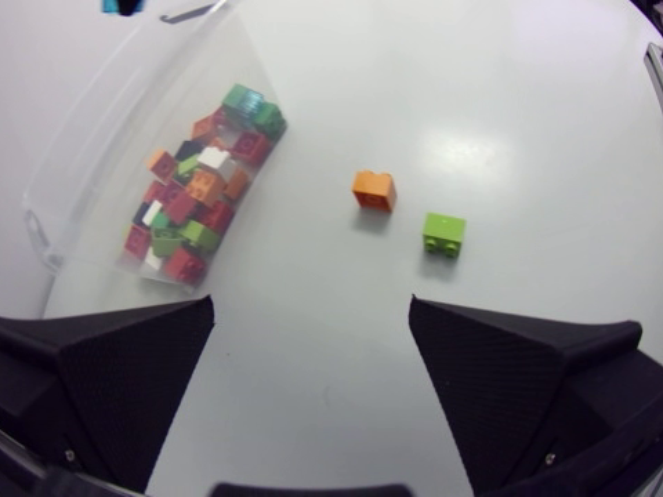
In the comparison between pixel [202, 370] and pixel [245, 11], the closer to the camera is pixel [202, 370].
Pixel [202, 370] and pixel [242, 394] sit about 53 millimeters from each other.
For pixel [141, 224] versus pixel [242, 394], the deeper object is pixel [242, 394].
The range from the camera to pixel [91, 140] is 267 millimeters.
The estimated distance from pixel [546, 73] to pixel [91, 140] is 543 millimeters.
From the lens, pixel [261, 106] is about 297 millimeters away.
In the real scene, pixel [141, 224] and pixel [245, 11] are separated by 593 millimeters, point to point.
